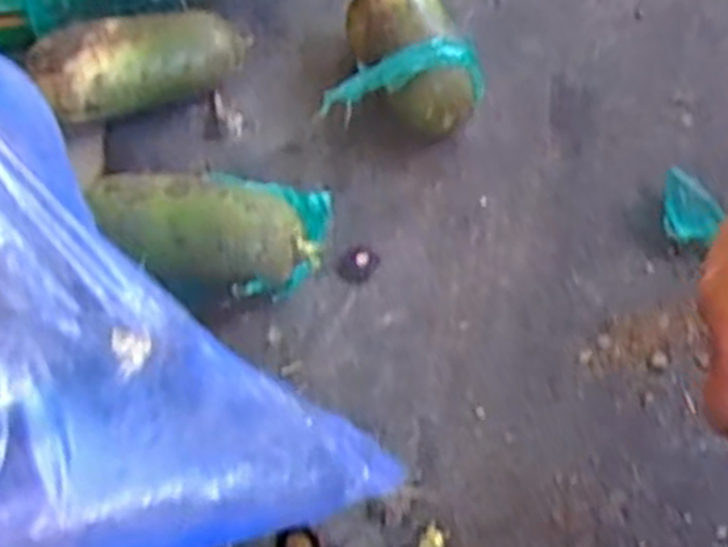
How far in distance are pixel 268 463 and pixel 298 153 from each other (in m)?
0.301

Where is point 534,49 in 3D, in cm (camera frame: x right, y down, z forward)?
(12.3, -16.2, 71.3)

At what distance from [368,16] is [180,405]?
13.44 inches

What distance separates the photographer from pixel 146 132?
0.674 metres

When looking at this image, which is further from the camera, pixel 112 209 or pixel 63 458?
pixel 112 209

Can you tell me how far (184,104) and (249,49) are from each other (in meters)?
0.058

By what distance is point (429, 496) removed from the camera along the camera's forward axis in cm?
51.4

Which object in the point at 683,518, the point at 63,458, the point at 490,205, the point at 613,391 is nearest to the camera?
the point at 63,458

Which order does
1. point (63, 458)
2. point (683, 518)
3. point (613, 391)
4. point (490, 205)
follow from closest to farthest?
point (63, 458) → point (683, 518) → point (613, 391) → point (490, 205)

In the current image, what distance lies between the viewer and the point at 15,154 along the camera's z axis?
417mm

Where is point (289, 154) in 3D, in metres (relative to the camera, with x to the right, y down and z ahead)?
(-0.050, -0.080, 0.666)

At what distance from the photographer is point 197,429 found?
403 millimetres

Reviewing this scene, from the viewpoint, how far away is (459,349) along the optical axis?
0.567 m

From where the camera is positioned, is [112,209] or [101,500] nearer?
[101,500]

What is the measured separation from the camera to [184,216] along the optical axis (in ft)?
1.845

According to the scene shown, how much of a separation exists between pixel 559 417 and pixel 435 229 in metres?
0.151

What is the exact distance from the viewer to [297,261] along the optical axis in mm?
579

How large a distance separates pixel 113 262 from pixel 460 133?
1.039 ft

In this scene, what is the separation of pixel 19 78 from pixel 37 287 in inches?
5.61

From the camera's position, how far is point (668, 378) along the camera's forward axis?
54.7 cm

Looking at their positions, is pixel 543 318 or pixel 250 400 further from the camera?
pixel 543 318

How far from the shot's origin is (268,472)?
16.15 inches

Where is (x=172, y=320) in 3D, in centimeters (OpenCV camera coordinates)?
(-7.8, 1.9, 40.8)
